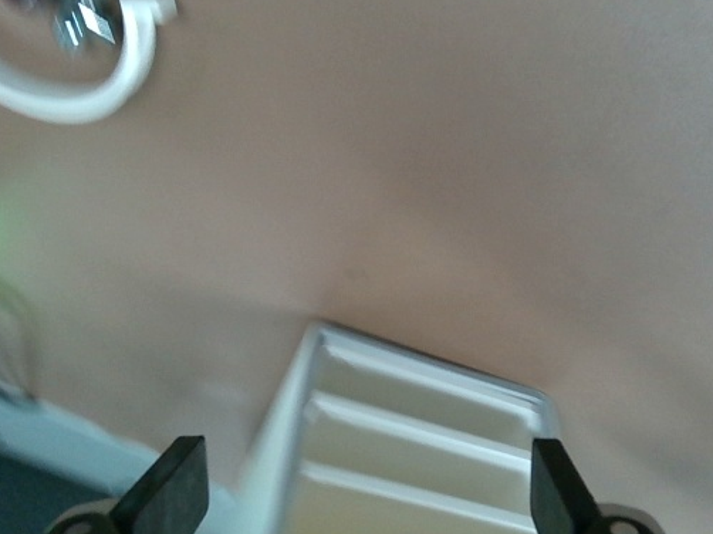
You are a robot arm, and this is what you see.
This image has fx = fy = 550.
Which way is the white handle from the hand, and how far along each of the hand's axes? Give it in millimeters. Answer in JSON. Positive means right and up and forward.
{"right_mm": -155, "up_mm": 209, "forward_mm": 206}
